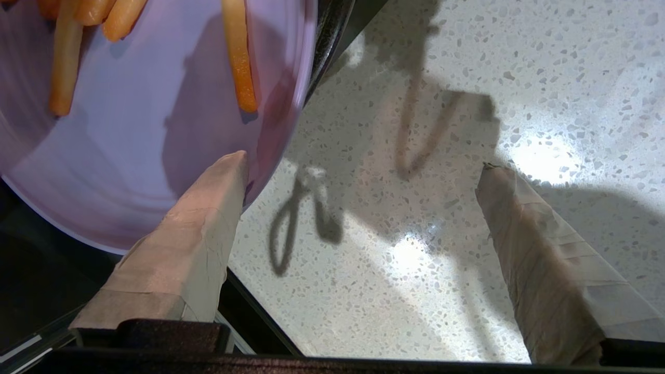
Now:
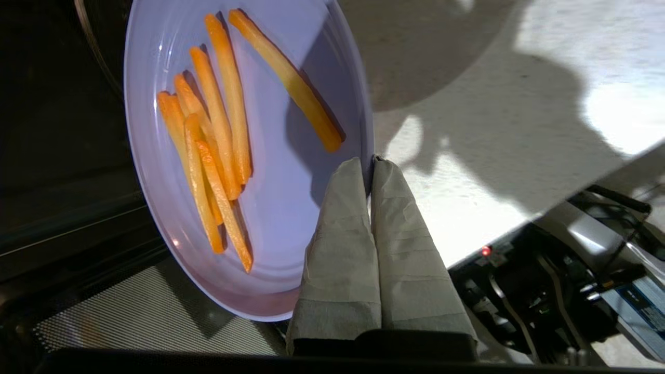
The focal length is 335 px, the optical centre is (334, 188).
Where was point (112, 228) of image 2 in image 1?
out of view
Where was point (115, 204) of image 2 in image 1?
out of view
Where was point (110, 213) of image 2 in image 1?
out of view
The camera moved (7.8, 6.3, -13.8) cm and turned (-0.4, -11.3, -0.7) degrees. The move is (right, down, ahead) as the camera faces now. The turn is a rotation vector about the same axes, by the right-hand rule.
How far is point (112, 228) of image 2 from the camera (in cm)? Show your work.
In image 1: out of view, so can't triangulate
Depth ≈ 30.9 cm
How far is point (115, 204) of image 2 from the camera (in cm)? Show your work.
In image 1: out of view, so can't triangulate
Depth ≈ 31.9 cm
